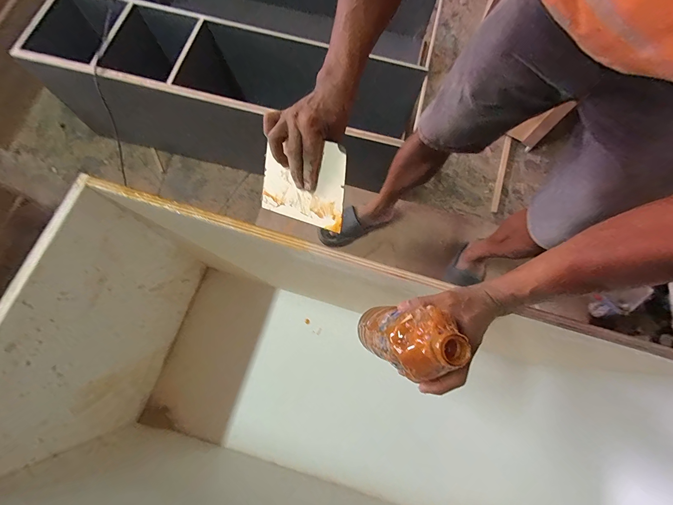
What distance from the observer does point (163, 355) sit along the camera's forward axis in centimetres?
92.3

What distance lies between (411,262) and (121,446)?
38.93 inches

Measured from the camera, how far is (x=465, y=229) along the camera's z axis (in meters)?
1.139

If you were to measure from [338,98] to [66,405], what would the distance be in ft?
2.530

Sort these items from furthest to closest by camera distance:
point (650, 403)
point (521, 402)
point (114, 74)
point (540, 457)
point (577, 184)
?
1. point (114, 74)
2. point (521, 402)
3. point (540, 457)
4. point (650, 403)
5. point (577, 184)

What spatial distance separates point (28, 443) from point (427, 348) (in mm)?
728

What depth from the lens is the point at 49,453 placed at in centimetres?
59.7

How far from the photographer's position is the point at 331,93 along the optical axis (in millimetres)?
402

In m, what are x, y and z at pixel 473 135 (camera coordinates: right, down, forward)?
(0.289, -0.247, 0.645)

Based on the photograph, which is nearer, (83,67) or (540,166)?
(83,67)

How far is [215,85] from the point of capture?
176.3 centimetres

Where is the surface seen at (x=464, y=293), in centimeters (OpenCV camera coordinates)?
(16.1, 5.1, 38.6)

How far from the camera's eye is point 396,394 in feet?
3.495

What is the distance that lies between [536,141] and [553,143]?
112mm

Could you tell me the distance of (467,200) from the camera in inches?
80.75

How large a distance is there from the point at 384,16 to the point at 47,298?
67.4 centimetres

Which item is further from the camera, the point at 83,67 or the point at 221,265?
the point at 83,67

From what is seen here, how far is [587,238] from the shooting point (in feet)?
1.176

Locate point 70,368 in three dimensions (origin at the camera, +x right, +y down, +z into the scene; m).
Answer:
(-0.515, 0.225, 0.594)

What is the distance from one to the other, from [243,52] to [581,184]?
191.6 centimetres

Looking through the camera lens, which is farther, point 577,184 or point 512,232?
point 512,232

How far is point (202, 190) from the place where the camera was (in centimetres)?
206.6

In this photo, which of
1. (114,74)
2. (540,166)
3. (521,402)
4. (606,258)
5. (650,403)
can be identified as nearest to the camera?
(606,258)
